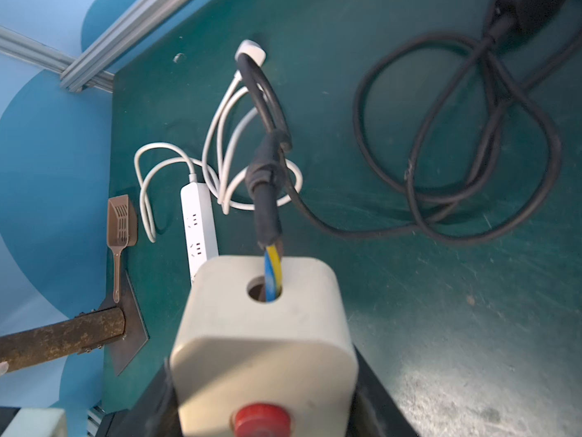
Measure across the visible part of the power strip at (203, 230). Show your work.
Physical size: about 4.6 cm
Edge pixels: (185, 233), (215, 229)
Size in the image = sqrt((215 - 185)^2 + (233 - 229)^2) = 30 px
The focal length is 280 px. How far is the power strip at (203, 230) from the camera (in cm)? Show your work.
Depth = focal length * physical size / size in the image = 280 * 4.6 / 30 = 42.9 cm
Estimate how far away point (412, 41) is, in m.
0.274
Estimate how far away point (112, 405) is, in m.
0.564
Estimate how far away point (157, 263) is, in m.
0.508
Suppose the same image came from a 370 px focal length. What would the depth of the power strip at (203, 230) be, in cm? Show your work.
Depth = focal length * physical size / size in the image = 370 * 4.6 / 30 = 56.7 cm
